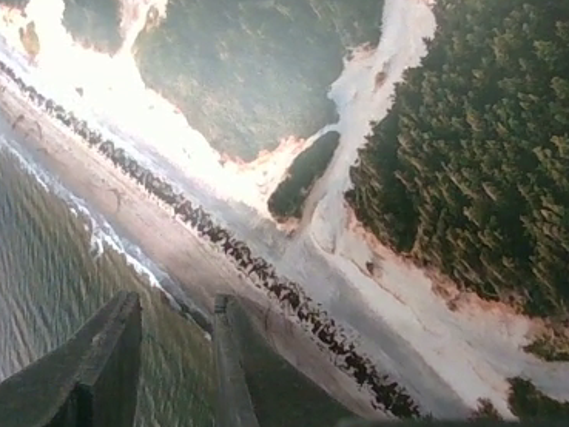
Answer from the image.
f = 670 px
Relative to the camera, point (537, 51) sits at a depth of 12 cm.
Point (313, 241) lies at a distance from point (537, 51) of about 5 cm.
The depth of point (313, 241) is 14 cm.
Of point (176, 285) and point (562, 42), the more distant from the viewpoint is point (176, 285).
